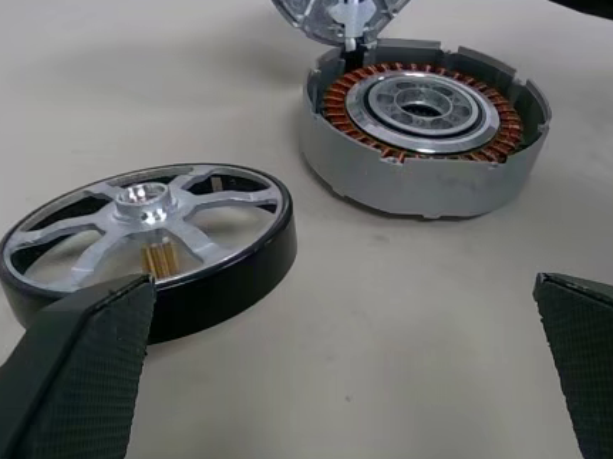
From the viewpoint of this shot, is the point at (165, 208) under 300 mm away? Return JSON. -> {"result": true}
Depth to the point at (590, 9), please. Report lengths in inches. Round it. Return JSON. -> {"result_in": 8}
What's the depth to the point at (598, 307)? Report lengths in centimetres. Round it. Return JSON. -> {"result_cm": 8}
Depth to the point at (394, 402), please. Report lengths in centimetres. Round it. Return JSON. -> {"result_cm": 14}
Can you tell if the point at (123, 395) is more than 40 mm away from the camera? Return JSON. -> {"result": true}
